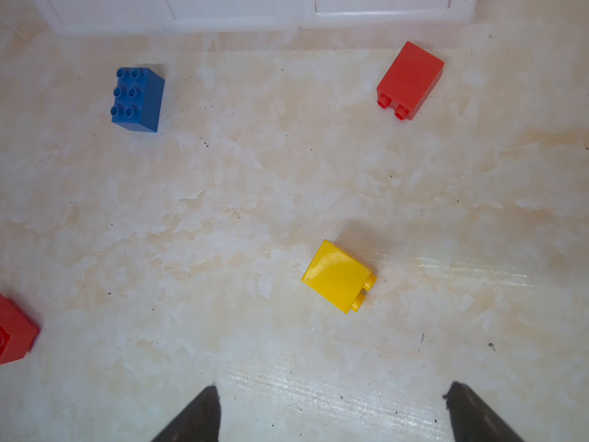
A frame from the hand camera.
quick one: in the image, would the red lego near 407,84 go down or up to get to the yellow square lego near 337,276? down
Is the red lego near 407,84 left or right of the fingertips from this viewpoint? right
